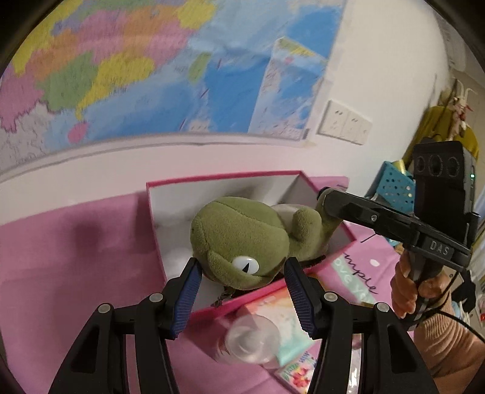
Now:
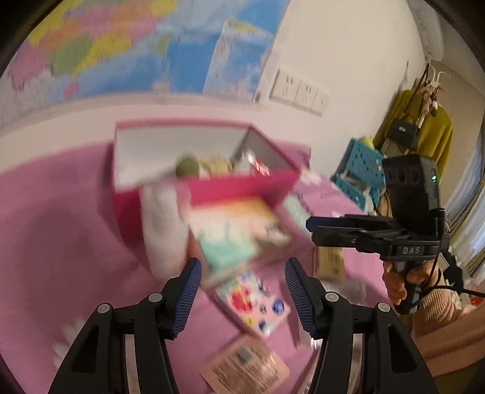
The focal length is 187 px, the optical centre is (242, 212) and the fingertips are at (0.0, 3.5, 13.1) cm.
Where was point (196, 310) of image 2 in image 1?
[259, 386]
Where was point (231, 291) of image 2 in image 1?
[292, 373]
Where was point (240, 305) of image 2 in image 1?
[300, 383]
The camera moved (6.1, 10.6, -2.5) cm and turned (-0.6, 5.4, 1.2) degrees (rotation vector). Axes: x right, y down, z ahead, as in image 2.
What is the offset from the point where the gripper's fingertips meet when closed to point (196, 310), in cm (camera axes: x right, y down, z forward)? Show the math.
In image 1: (259, 386)
Lens distortion: too large to triangulate
Depth ~ 18.2 cm
Right of the camera ~ -5.1 cm
Down from the camera ~ 10.9 cm
From the fingertips = (right, down, depth) - fingertips = (-5.1, 10.9, 18.2) - (0.0, 3.5, 13.1) = (-5.1, 7.4, 5.1) cm
Between the fingers? no
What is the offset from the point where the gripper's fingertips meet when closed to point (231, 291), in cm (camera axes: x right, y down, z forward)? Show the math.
In image 1: (292, 373)
Lens distortion: too large to triangulate
Depth ~ 18.7 cm
Right of the camera ~ -1.2 cm
Down from the camera ~ 8.5 cm
From the fingertips = (right, down, depth) - fingertips = (-1.2, 8.5, 18.7) - (0.0, 3.5, 13.1) = (-1.2, 5.0, 5.6) cm
Between the fingers? no
